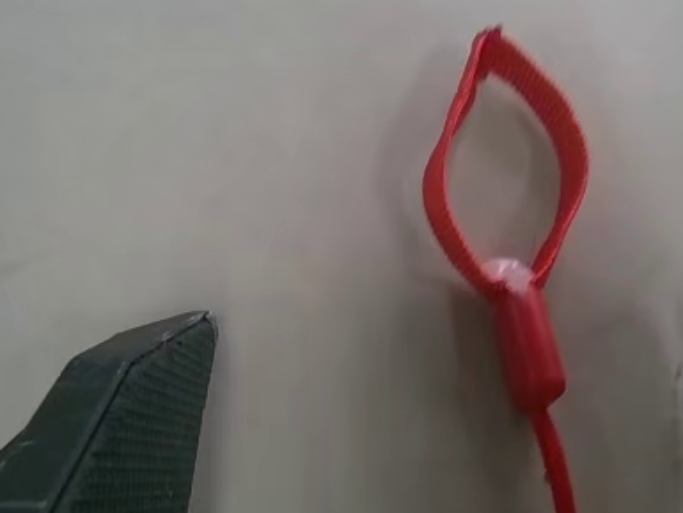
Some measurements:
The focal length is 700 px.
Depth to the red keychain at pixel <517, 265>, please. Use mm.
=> In this image, the depth of the red keychain at pixel <517, 265> is roughly 103 mm.
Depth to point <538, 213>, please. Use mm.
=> In this image, the depth of point <538, 213> is roughly 114 mm.
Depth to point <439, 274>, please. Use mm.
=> In this image, the depth of point <439, 274> is roughly 111 mm.
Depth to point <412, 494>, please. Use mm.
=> In this image, the depth of point <412, 494> is roughly 97 mm.
